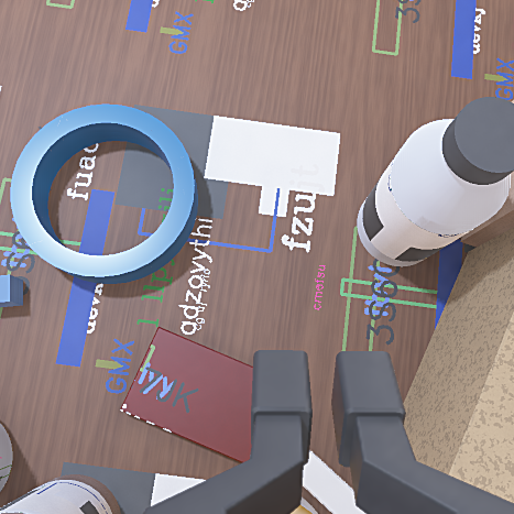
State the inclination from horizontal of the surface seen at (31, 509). 90 deg
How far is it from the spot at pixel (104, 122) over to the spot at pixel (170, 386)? 15.0 cm
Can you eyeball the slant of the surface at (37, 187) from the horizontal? 89 deg
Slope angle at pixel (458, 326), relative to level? 90 deg
